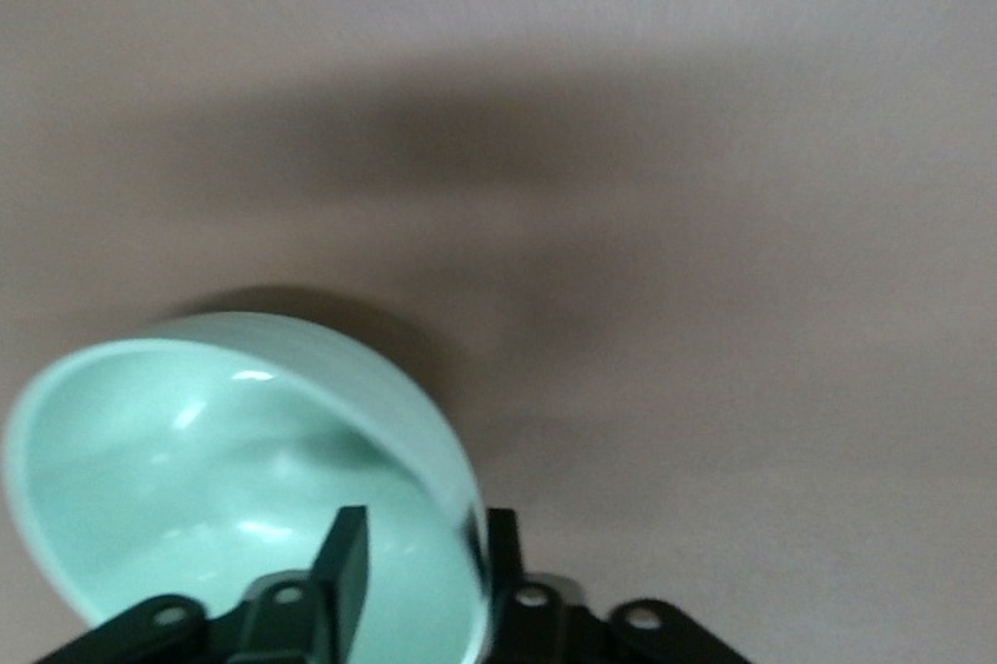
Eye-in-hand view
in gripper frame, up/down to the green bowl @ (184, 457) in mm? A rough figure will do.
14 millimetres up
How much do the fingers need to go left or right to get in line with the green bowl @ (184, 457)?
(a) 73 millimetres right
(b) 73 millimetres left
b
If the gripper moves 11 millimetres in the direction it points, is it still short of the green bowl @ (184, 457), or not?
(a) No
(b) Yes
b
